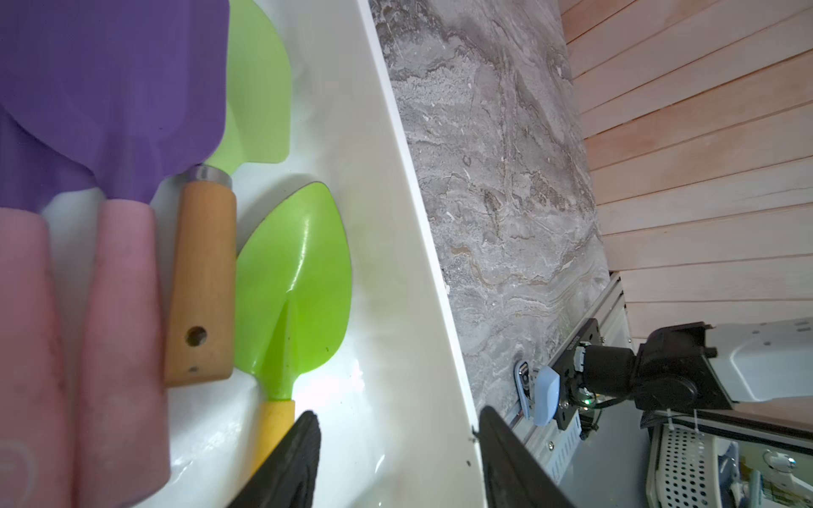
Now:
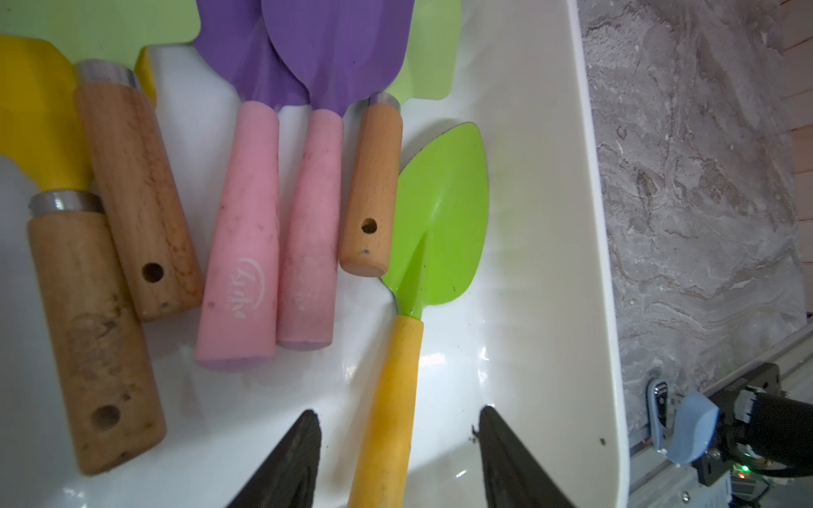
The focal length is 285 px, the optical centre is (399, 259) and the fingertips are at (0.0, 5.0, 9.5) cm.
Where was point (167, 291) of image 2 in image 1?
out of view
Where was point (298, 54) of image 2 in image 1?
[68, 135]
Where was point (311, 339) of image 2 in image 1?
[131, 497]
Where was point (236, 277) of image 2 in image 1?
out of view
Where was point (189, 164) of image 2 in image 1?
out of view
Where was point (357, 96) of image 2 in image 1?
[169, 172]
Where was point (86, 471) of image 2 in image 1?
out of view
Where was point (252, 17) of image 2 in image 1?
out of view
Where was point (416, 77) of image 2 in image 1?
[247, 140]
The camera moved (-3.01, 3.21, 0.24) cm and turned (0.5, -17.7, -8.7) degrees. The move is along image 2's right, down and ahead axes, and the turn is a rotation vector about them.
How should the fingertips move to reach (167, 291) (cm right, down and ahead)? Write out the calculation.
Match in image 1: out of view, so can't triangulate
Estimated depth ≈ 10.0 cm
Right of the camera = (x − centre x) × depth ÷ focal length = (167 − 399) × 10.0 ÷ 285 = -8.1 cm
Down from the camera = (y − centre y) × depth ÷ focal length = (291 − 259) × 10.0 ÷ 285 = 1.1 cm
Offset = (right, down, depth) − fingertips = (-8.1, 1.1, 10.0) − (0.0, 5.0, 9.5) = (-8.1, -3.9, 0.5) cm
If I closed now, would that point be between the fingertips? no
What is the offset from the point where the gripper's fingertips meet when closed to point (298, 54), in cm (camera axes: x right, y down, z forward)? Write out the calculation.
Match in image 1: (68, 135)
Lens distortion: small, but non-square pixels can throw off triangulation
Estimated depth ≈ 13.4 cm
Right of the camera ≈ -4.8 cm
Down from the camera ≈ -9.0 cm
Offset = (right, down, depth) − fingertips = (-4.8, -9.0, 13.4) − (0.0, 5.0, 9.5) = (-4.8, -14.0, 3.9) cm
If I closed now, would that point be between the fingertips? no
